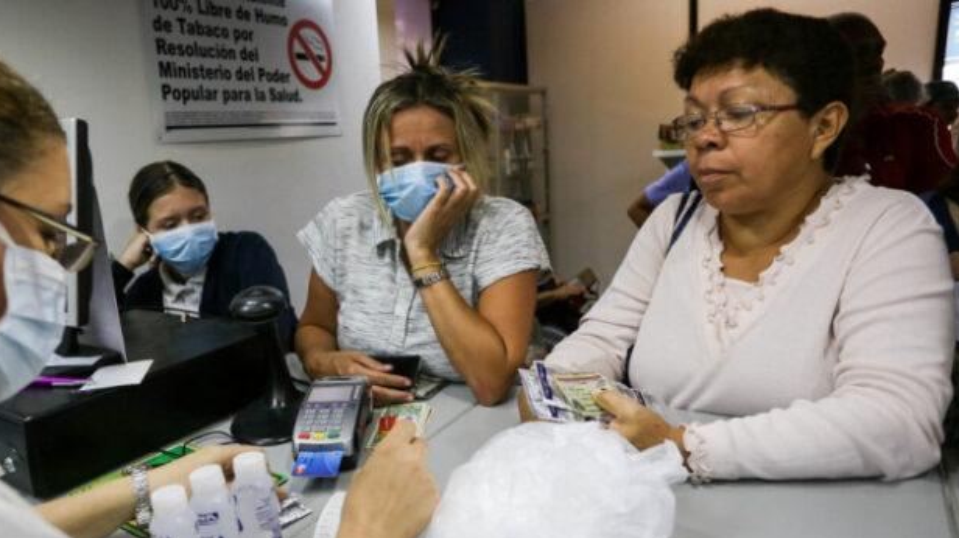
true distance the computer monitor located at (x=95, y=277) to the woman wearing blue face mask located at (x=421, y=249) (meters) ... 0.53
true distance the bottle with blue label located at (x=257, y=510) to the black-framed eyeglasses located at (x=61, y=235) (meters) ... 0.35
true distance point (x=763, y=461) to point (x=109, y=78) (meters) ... 1.56
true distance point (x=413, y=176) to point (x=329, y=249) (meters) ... 0.24
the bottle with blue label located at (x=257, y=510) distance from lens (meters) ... 0.79
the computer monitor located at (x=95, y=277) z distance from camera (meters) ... 1.09
